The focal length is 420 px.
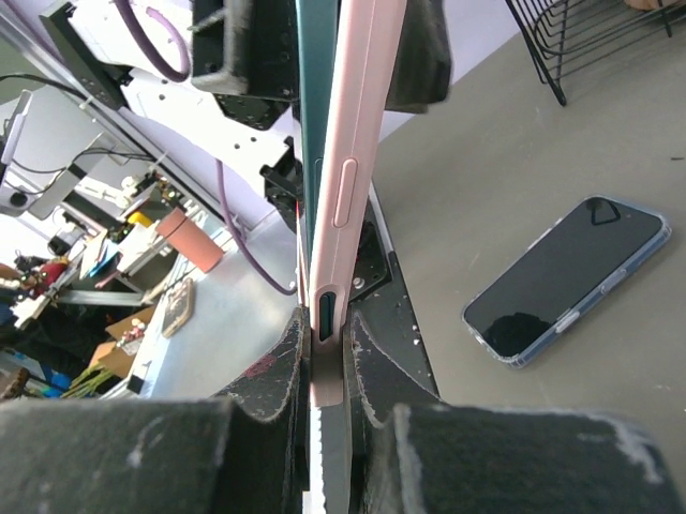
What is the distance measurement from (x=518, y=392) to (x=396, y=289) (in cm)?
18.0

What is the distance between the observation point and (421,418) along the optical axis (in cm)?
3.4

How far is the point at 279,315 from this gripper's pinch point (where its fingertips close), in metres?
0.428

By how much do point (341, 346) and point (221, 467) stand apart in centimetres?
7.5

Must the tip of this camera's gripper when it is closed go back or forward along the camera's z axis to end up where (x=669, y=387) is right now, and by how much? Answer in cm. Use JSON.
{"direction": "forward", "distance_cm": 8.1}

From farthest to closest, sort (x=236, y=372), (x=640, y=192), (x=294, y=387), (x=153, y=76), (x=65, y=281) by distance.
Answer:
(x=65, y=281) > (x=236, y=372) > (x=153, y=76) > (x=640, y=192) > (x=294, y=387)

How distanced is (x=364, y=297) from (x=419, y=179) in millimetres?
190

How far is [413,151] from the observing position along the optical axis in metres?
0.622

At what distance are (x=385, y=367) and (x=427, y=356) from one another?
280 mm

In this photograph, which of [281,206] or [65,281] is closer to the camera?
[281,206]

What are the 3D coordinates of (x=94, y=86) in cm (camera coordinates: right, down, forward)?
(-26.9, -19.0, 45.1)

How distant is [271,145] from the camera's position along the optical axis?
1.500 ft

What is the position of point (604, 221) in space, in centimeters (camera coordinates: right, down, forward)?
(19.7, -3.0, 31.3)

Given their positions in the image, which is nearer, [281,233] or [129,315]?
[281,233]

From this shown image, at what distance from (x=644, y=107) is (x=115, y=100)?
0.530 metres

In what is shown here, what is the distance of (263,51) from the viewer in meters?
0.188

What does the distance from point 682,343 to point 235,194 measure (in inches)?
28.87

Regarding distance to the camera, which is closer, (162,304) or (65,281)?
(162,304)

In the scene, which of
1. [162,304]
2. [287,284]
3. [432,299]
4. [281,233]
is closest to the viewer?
[432,299]

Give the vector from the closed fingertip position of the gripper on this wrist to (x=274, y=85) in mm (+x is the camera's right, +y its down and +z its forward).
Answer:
(-28, -101, 44)

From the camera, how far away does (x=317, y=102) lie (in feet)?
0.356

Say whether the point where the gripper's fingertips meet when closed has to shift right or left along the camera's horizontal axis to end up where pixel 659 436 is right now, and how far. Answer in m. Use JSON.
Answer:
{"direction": "right", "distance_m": 0.171}

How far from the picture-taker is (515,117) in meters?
0.500

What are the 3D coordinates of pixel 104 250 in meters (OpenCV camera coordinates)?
(-1.377, -0.061, 2.408)

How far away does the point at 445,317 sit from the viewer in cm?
37.4

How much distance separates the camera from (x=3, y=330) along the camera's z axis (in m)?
2.438

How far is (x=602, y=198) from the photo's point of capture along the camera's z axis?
326mm
